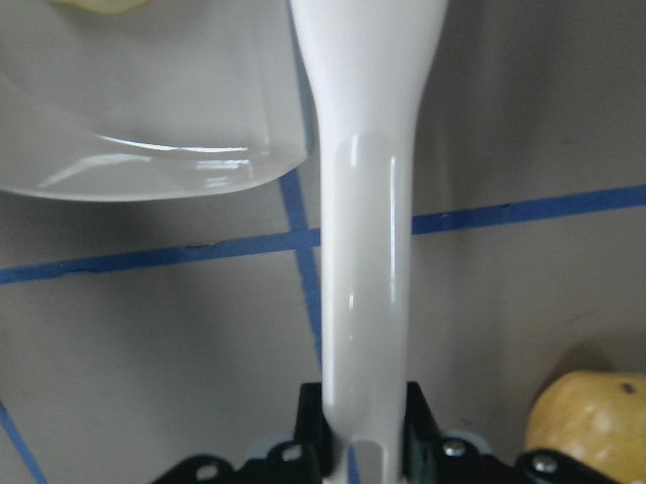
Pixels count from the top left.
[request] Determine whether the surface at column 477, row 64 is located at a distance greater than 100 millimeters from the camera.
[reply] Yes.
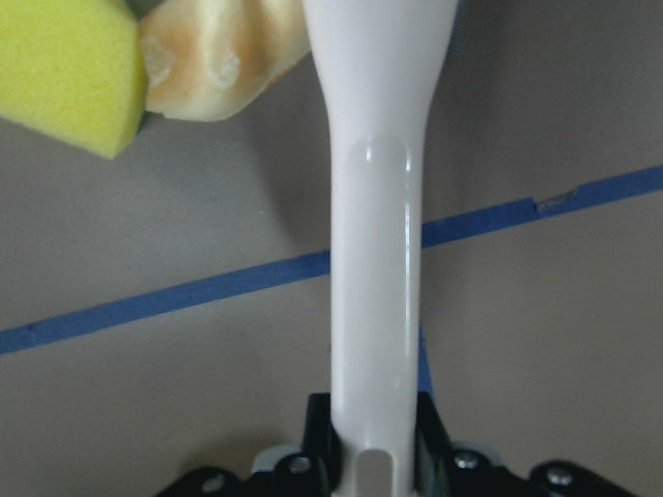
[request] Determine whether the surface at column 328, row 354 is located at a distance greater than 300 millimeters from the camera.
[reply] No.
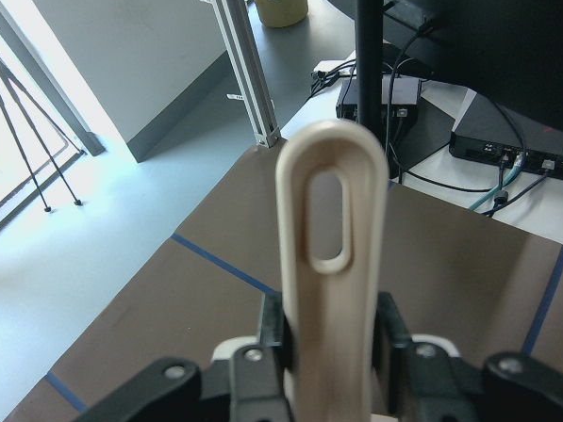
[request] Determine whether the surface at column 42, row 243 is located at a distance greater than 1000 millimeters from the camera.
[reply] Yes.
